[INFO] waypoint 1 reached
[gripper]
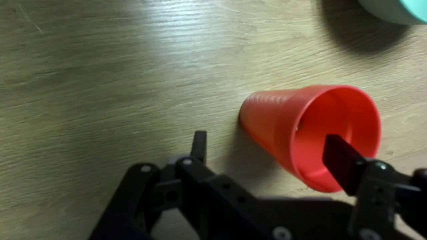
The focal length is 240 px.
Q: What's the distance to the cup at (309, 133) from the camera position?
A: The cup at (309, 133) sits 23.2 centimetres from the camera.
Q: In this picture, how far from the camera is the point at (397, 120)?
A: As far as I can tell, the point at (397, 120) is 32.1 centimetres from the camera.
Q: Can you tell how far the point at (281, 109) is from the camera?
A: As far as I can tell, the point at (281, 109) is 16.8 centimetres from the camera.
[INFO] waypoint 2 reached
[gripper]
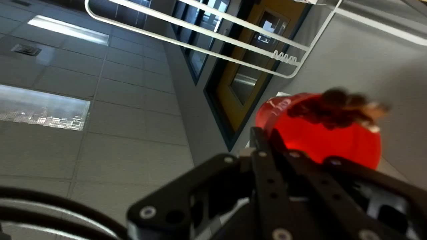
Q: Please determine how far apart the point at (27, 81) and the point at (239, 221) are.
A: Straight-line distance, the point at (27, 81) to the point at (239, 221): 260.2 centimetres.
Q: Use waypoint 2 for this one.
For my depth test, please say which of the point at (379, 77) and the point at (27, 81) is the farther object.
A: Given the point at (379, 77) and the point at (27, 81), the farther one from the lens is the point at (27, 81).
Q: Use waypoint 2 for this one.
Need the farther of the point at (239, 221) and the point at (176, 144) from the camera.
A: Between the point at (239, 221) and the point at (176, 144), the greater distance from the camera belongs to the point at (176, 144).
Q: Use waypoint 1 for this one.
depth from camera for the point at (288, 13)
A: The distance between the lens and the point at (288, 13) is 25.2 centimetres.
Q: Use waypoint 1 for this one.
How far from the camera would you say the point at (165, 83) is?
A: From the lens, the point at (165, 83) is about 22.6 centimetres away.
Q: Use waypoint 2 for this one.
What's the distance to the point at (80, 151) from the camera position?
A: From where the picture was taken, the point at (80, 151) is about 174.4 centimetres away.
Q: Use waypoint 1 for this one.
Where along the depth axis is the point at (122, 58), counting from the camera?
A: Relative to the camera, the point at (122, 58) sits at a depth of 21.3 centimetres.
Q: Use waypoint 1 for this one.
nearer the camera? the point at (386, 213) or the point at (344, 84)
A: Of the point at (344, 84) and the point at (386, 213), the one nearer the lens is the point at (386, 213).
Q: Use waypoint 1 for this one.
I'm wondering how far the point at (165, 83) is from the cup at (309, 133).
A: The distance separating the cup at (309, 133) and the point at (165, 83) is roughly 14.3 centimetres.
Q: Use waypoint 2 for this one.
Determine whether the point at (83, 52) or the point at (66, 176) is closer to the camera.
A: Between the point at (83, 52) and the point at (66, 176), the one more in the foreground is the point at (66, 176).
